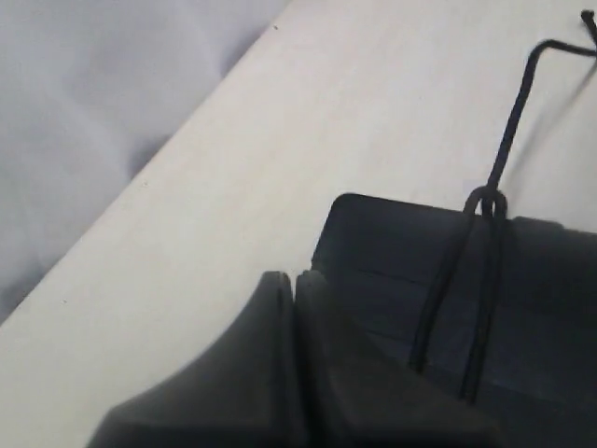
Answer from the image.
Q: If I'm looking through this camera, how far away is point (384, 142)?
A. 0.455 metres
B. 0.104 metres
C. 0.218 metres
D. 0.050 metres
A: A.
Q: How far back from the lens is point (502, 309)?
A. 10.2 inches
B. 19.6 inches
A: A.
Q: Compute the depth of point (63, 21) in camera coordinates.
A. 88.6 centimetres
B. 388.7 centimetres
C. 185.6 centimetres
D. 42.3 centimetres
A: D.
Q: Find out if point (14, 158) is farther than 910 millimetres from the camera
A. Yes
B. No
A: B.
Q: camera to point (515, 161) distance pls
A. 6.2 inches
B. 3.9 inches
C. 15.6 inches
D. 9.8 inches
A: C.
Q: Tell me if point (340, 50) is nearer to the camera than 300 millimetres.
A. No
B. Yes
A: A.
